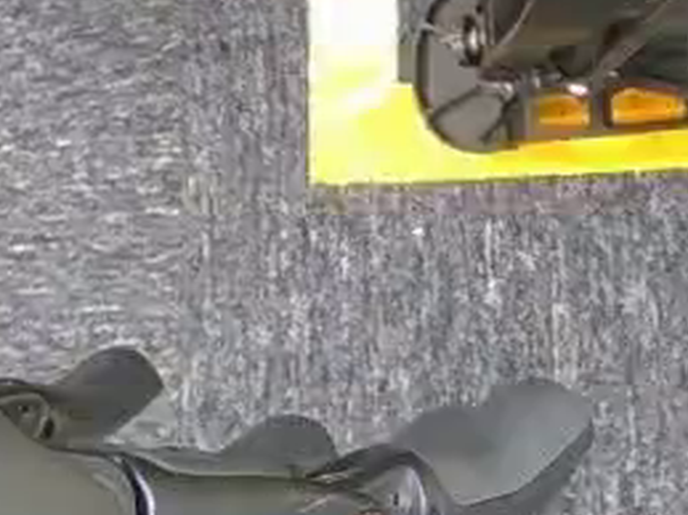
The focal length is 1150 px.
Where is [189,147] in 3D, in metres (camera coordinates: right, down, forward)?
(-0.102, -0.073, 0.749)

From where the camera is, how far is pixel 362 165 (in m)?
0.69

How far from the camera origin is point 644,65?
58.2 cm

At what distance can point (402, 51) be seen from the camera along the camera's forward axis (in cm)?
67.9

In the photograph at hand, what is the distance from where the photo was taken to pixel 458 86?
2.102 feet

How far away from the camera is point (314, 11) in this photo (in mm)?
707

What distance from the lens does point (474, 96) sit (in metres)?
0.64

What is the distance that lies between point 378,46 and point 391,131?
53 mm

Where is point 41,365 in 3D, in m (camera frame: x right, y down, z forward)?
(-0.212, 0.074, 0.806)

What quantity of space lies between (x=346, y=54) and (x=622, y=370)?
246mm

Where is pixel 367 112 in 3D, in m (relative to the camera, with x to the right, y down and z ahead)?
(0.014, -0.088, 0.687)

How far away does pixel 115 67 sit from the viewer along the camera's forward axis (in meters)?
0.78

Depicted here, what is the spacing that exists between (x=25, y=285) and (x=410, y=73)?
0.33m

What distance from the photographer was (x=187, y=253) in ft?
2.45

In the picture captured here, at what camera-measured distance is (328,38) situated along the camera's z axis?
702 mm
